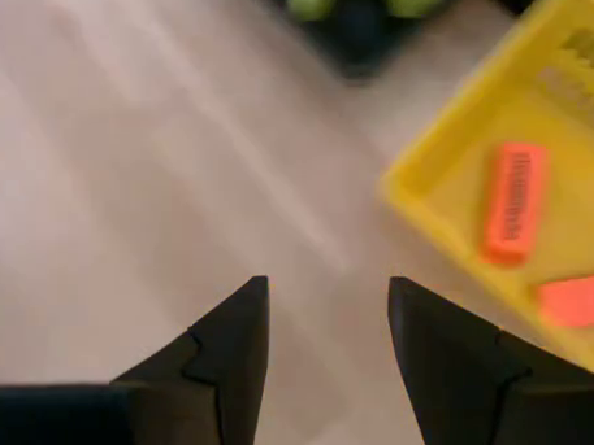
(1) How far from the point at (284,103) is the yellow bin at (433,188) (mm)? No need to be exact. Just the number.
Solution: 91
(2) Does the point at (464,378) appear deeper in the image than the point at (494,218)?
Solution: no
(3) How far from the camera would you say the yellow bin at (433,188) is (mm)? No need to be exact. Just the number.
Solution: 213
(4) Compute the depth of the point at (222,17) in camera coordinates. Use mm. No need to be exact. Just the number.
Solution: 239
